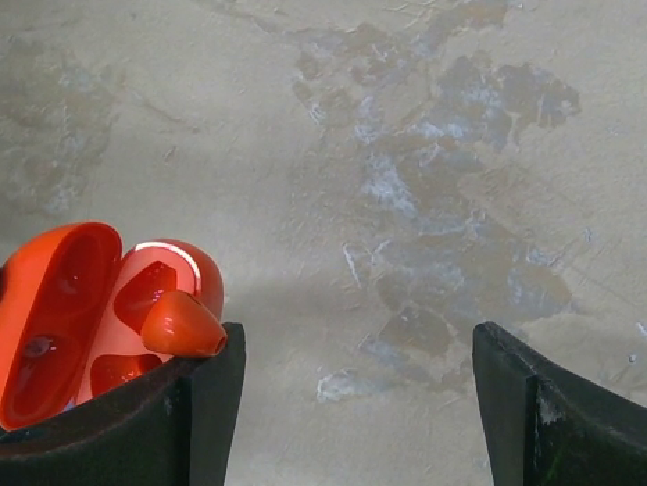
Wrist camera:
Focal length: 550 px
Tell me the distance from the camera to the surface at (518, 7). A rough figure will do.
Its depth is about 24 centimetres.
Could you tell me how far apart the surface at (115, 124) and the surface at (625, 331) really are? A rough figure will do.
That's roughly 25 centimetres.
How far does the surface at (197, 242) lie from the point of view of this shot? A rough figure will do.
Looks like 26 centimetres.
Determine the distance from the surface at (513, 306) to the surface at (608, 178). A rough figure will do.
It's about 7 centimetres.
Measure the straight-line distance from the surface at (20, 158) to the surface at (197, 242). A rough figure will do.
They're about 10 centimetres apart.
